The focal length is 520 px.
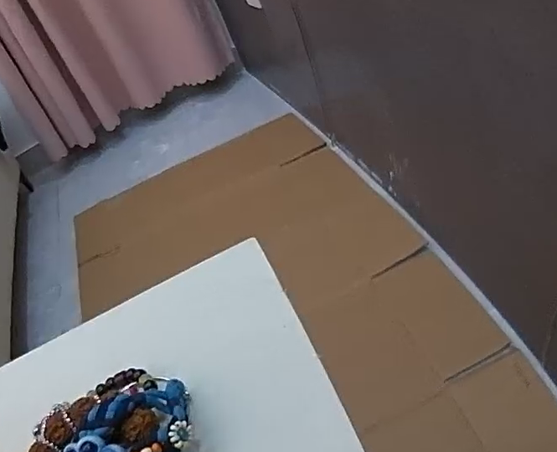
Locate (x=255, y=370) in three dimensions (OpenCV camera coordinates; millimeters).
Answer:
(-11, 76, 265)

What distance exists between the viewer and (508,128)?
22.48 inches

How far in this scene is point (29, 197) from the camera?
158.8cm

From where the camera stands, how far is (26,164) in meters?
1.640

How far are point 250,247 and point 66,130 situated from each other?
4.690ft

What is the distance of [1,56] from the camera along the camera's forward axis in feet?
4.418

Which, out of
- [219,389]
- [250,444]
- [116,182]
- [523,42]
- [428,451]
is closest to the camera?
[250,444]

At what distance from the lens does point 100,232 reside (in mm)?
1278

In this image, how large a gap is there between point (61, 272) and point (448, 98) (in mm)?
971

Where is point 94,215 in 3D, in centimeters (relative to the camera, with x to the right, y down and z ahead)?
(-49.6, -4.0, 135.0)

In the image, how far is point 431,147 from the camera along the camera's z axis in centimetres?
78.8

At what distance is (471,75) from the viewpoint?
59.4 centimetres

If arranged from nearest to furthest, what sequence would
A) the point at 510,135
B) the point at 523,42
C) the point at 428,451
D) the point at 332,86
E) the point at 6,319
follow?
the point at 523,42 < the point at 510,135 < the point at 428,451 < the point at 6,319 < the point at 332,86

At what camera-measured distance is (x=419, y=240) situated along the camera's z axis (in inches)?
36.98

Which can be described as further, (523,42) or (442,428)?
(442,428)

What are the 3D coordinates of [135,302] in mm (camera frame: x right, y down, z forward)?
(-96, 51, 336)

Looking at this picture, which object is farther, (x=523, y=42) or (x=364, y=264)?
(x=364, y=264)

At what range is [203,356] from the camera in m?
0.283

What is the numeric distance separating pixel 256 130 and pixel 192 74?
407 mm

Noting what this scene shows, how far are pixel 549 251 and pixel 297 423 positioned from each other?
483 mm

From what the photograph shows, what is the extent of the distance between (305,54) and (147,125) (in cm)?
74.4

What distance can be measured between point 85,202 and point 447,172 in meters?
1.046
